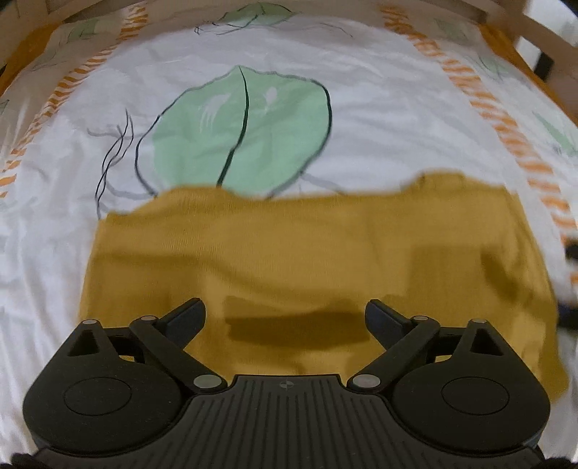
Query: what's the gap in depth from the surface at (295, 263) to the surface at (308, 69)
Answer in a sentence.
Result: The surface at (308, 69) is more remote from the camera than the surface at (295, 263) by 14.8 centimeters.
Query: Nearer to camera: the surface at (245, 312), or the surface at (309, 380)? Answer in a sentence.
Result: Out of the surface at (245, 312) and the surface at (309, 380), closest to the camera is the surface at (309, 380).
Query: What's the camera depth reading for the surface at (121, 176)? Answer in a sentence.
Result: Measured from the camera, the surface at (121, 176) is 24.7 centimeters away.
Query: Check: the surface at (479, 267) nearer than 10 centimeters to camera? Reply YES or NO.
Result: NO.
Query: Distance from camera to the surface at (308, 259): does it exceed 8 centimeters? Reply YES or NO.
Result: YES.
